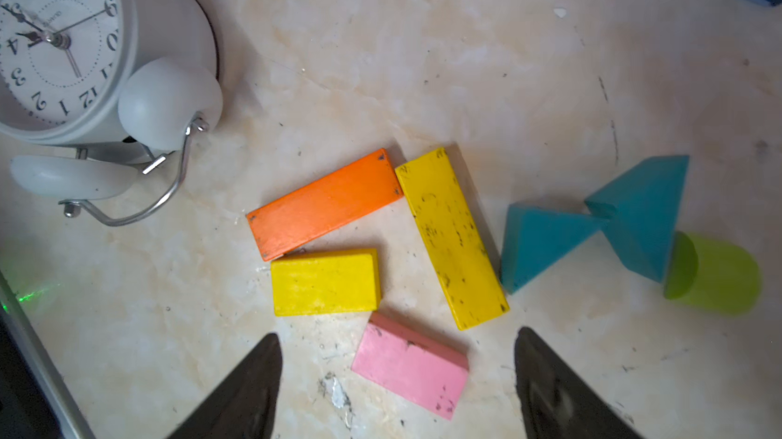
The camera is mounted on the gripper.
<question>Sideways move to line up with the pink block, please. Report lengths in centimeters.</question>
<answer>right 0.9 centimetres</answer>
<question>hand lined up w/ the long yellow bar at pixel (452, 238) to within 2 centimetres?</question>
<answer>no</answer>
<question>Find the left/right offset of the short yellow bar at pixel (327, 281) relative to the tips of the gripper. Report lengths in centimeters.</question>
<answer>left 3.8 centimetres</answer>
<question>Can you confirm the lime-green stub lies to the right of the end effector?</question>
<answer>yes</answer>
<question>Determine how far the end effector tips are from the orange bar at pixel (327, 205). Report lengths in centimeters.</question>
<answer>10.0 centimetres</answer>
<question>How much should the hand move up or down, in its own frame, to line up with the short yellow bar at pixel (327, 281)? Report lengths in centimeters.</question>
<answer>down 4.0 centimetres</answer>
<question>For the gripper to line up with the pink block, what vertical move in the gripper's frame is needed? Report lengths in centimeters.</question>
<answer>down 7.3 centimetres</answer>
